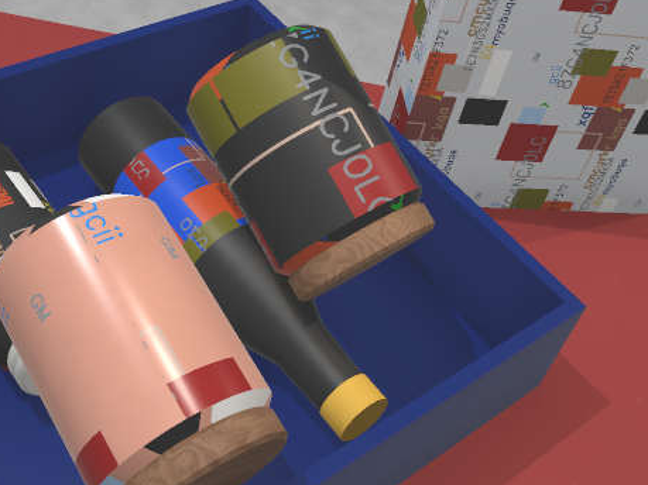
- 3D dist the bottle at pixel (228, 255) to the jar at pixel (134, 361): 14.3 cm
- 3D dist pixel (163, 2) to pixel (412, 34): 161.9 cm
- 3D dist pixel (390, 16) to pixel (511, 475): 181.1 cm
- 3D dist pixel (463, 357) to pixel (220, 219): 16.2 cm
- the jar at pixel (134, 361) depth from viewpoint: 37.5 cm
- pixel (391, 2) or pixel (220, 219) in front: pixel (220, 219)
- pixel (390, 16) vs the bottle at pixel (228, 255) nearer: the bottle at pixel (228, 255)
